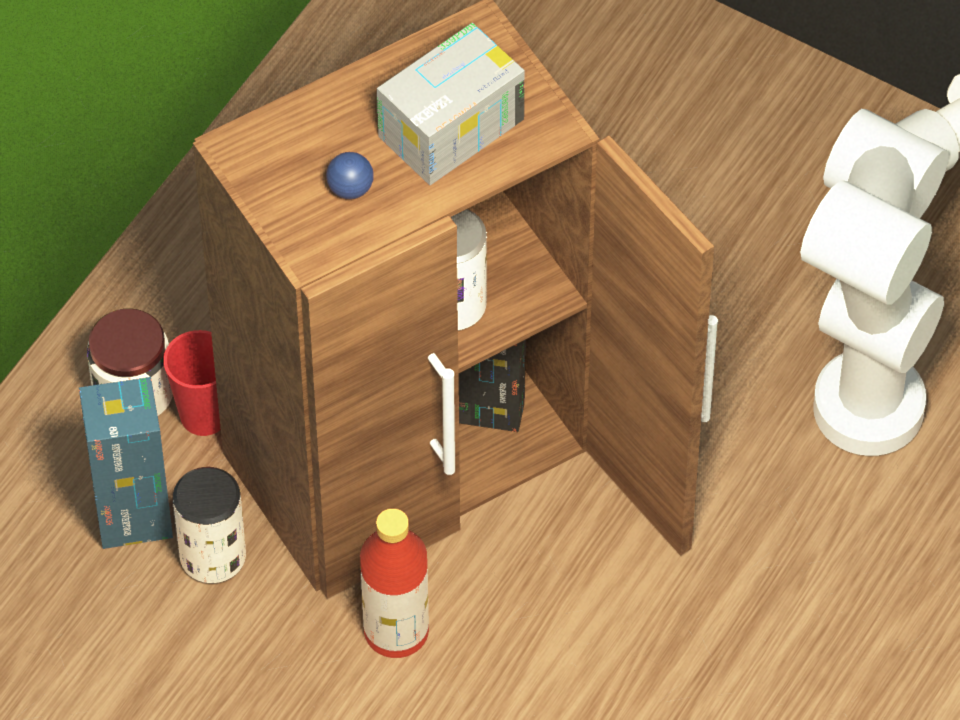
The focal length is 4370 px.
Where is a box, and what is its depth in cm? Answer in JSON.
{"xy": [451, 103], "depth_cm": 390.9}
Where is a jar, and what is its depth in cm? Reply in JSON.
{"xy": [130, 351], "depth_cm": 437.5}
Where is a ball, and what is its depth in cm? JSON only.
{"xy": [349, 175], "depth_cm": 391.2}
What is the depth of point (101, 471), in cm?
424.6
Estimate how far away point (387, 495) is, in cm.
423.9
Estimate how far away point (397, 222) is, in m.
3.93
